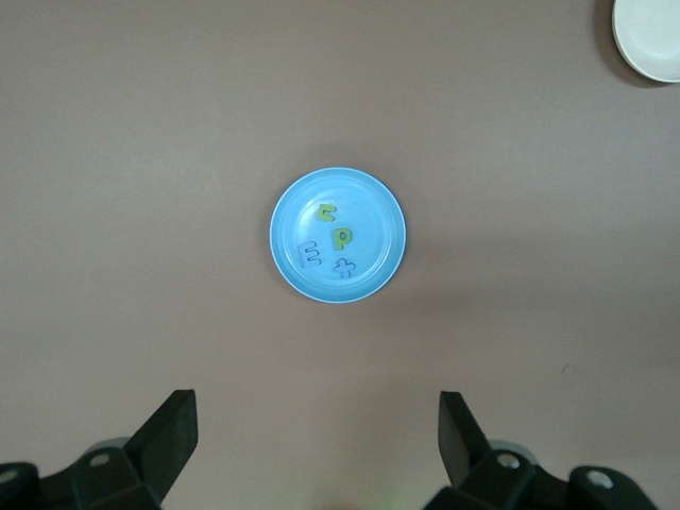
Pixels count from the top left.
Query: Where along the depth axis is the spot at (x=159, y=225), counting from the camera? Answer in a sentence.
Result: From where the picture was taken, the spot at (x=159, y=225) is about 61.1 centimetres away.
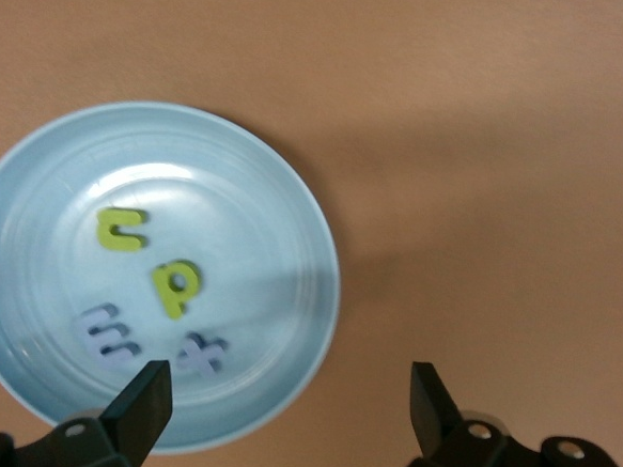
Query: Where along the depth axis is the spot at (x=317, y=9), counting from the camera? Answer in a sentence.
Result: From where the picture was taken, the spot at (x=317, y=9) is about 22.7 centimetres away.
